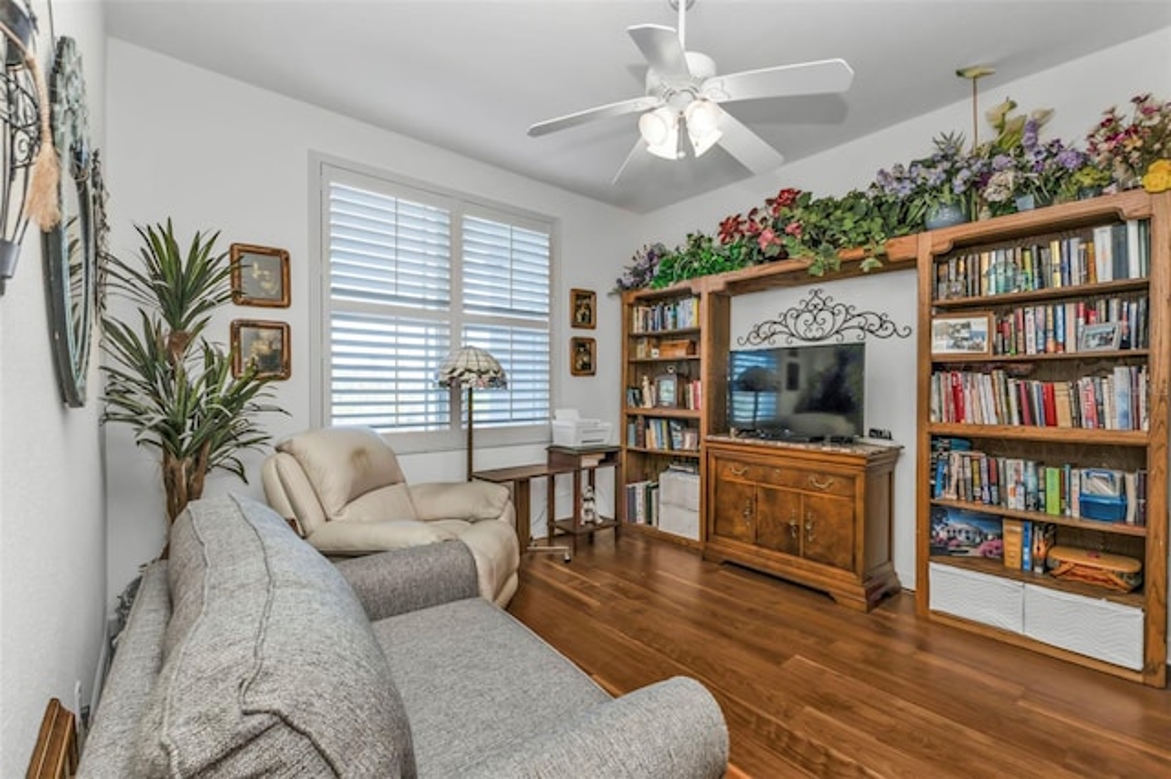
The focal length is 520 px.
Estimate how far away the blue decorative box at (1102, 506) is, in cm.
227.7
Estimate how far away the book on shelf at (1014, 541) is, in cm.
254.5
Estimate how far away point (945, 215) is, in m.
2.671
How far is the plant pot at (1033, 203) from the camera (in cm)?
243.6
